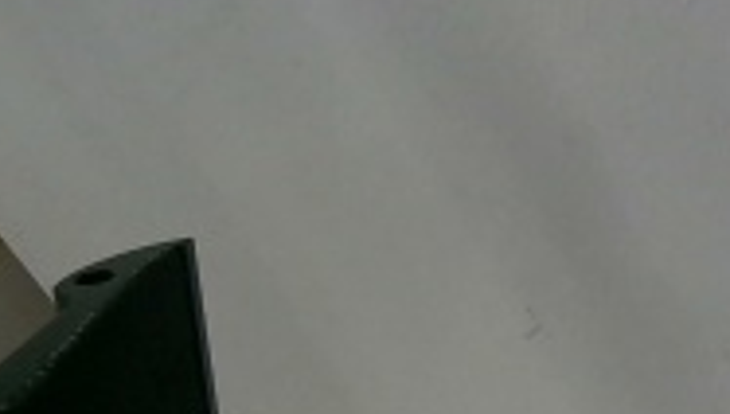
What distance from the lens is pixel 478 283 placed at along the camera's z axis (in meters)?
0.220

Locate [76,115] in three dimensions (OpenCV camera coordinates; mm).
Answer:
(-71, -23, 229)

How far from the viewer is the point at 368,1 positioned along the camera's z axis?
21.3 centimetres

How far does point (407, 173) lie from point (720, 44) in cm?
8.5

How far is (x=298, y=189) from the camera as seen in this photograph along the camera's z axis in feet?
0.732

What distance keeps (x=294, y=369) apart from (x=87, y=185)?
7.0cm

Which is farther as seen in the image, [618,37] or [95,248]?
[95,248]

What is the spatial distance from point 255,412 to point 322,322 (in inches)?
1.22

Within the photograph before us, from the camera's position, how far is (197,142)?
0.738 ft

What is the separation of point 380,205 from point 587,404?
7.6 cm

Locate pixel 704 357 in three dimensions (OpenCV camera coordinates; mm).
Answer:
(90, 40, 214)

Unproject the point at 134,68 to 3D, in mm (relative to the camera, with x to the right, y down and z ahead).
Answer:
(-56, -34, 224)

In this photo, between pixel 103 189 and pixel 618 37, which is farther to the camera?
pixel 103 189

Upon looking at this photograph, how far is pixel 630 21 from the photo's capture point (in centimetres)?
20.4

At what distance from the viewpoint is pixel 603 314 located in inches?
8.51

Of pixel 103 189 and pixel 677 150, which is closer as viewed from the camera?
pixel 677 150

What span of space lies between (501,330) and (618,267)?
35 mm

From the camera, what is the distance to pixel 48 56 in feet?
0.746

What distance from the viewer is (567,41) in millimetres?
207

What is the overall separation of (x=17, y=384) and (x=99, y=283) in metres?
0.019

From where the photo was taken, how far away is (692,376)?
215 mm
